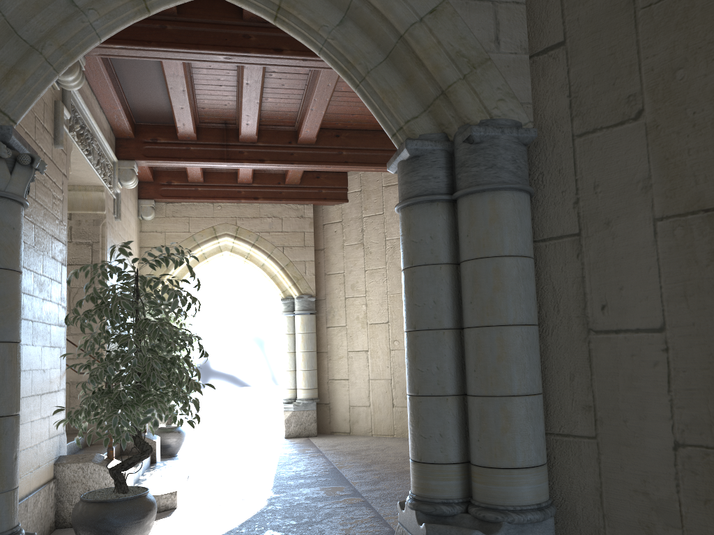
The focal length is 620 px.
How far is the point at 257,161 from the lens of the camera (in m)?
6.21

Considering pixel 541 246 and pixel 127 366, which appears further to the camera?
pixel 127 366

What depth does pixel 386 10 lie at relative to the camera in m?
2.12

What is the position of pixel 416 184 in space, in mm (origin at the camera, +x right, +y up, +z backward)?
(216, 404, -2239)

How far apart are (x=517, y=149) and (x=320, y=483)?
3.42 meters

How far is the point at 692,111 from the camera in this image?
72.0 inches

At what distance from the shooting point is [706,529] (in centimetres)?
176

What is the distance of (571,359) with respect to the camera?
2.10m

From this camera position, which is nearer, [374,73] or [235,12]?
[374,73]

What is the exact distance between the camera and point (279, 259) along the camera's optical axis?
7.79 m

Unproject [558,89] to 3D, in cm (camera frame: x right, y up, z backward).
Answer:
(71, 73, -218)

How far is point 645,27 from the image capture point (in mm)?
1945

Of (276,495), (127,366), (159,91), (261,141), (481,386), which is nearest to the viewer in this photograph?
(481,386)

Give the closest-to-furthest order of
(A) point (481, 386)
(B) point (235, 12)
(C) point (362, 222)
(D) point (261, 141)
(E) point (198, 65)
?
1. (A) point (481, 386)
2. (B) point (235, 12)
3. (E) point (198, 65)
4. (D) point (261, 141)
5. (C) point (362, 222)

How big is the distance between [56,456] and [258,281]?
589 cm

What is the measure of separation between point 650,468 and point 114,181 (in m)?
5.24

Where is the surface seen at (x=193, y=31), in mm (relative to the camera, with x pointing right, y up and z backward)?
(-1037, 1680, -3918)

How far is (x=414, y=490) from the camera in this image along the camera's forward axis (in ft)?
7.22

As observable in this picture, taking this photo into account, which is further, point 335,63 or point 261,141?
point 261,141

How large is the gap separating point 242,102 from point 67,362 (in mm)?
2679

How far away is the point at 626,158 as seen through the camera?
1976mm

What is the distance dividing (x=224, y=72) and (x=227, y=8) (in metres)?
1.14

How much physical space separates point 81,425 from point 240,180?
478 cm
